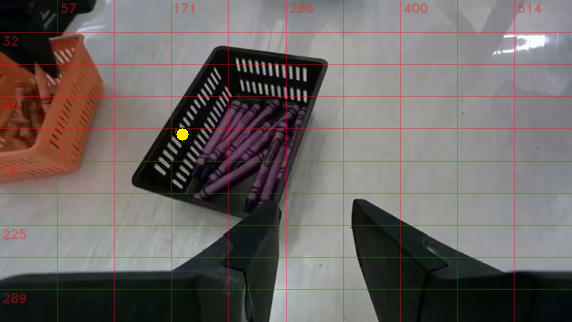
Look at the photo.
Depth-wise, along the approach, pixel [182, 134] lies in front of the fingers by 15.1 centimeters.
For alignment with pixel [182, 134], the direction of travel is left.
